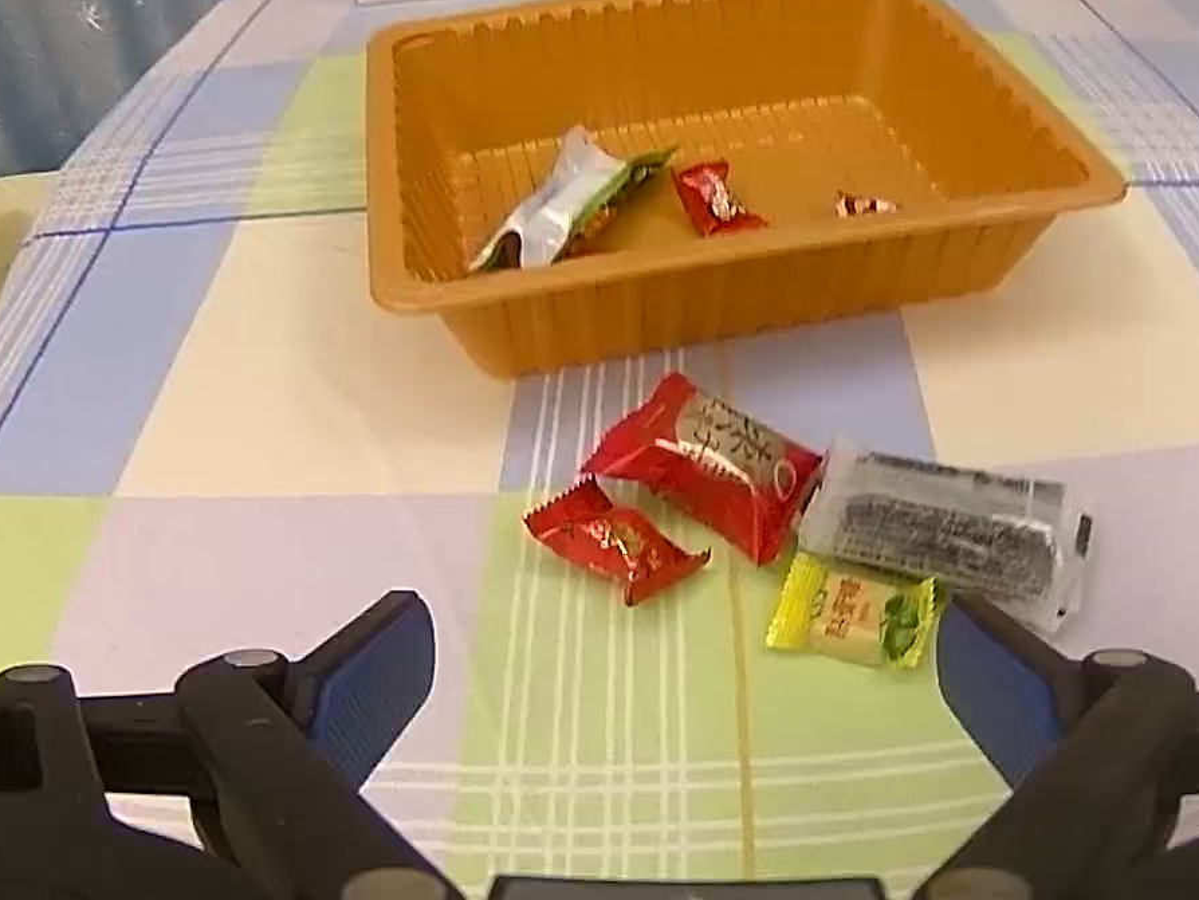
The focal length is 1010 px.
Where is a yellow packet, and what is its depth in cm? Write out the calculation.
Pixel: (856, 617)
Endpoints: (843, 661), (861, 574)
Size in the image = √((861 − 843)² + (661 − 574)²) = 89 px
Real size ≈ 2.6 cm
Distance from the camera = focal length × real size ÷ size in the image = 1010 × 2.6 ÷ 89 = 29.5 cm
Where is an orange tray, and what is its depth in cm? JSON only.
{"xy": [702, 315], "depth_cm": 35.8}
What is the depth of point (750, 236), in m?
0.322
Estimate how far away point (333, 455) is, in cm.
33.7
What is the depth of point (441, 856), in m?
0.232
